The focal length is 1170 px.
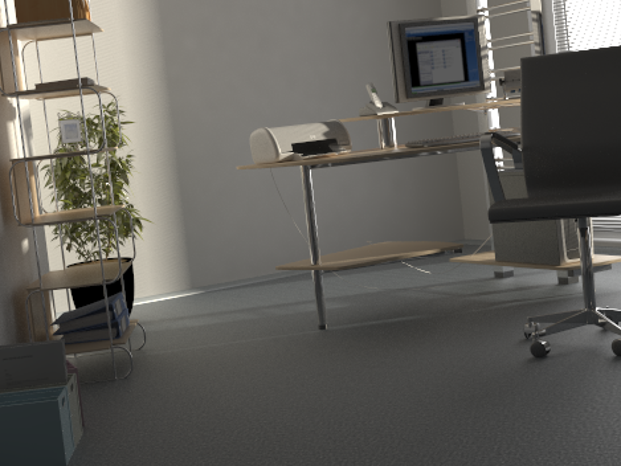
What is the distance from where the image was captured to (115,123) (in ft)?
21.0

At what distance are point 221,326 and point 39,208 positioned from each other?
1.00m

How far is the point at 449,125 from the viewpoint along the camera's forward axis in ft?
24.7

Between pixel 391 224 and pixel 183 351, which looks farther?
pixel 391 224

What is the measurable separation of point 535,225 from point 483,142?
131cm

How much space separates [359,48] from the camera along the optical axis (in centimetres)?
717

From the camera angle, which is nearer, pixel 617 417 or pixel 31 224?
pixel 617 417

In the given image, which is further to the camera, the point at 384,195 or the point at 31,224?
the point at 384,195

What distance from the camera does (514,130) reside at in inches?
207

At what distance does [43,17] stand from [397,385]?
1.99m

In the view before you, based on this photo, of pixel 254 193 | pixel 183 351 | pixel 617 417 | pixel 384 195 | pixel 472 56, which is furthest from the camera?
pixel 384 195

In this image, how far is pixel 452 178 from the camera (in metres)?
7.55

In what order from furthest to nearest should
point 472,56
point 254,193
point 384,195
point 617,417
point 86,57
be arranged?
point 384,195, point 254,193, point 86,57, point 472,56, point 617,417

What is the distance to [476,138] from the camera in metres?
5.00

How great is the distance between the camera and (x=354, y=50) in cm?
715

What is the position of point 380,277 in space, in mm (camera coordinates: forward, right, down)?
(6484, 384, 242)

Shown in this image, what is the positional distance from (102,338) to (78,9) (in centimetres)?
131

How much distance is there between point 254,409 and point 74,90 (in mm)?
1599

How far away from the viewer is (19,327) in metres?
4.57

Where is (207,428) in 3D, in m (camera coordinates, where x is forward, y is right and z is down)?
(3.60, -0.32, 0.60)

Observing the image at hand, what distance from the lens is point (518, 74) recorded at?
5526 millimetres

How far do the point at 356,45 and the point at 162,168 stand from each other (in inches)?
58.9

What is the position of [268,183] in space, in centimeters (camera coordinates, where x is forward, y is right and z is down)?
(688, -25, -29)
